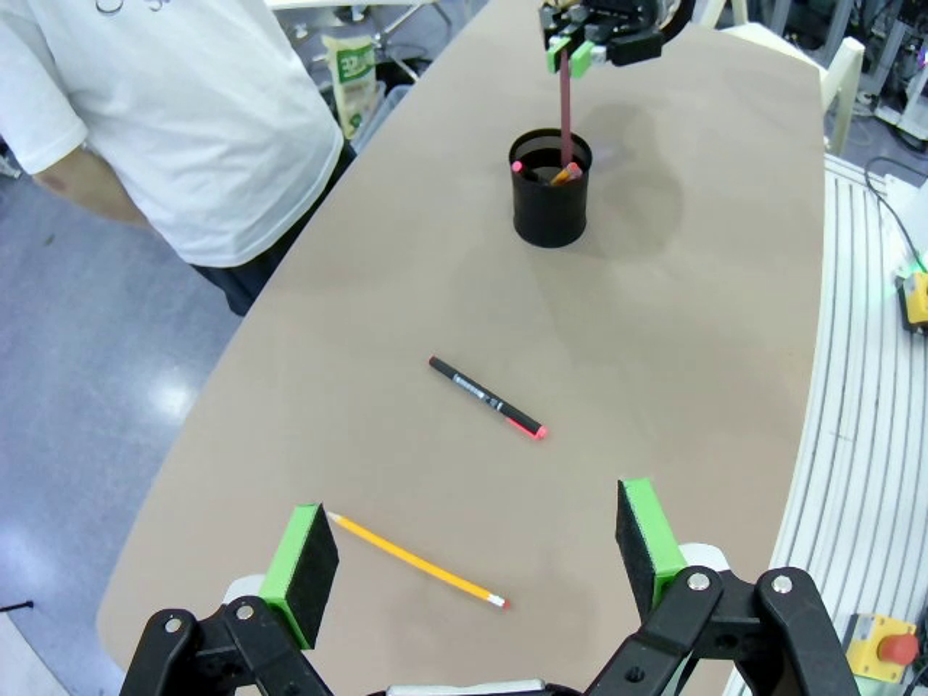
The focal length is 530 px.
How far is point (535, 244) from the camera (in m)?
0.56
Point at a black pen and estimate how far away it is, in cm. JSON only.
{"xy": [527, 424], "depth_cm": 47.5}
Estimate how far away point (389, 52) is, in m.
2.26
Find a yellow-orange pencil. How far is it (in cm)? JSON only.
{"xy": [432, 572], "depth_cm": 43.0}
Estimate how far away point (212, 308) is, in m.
1.79
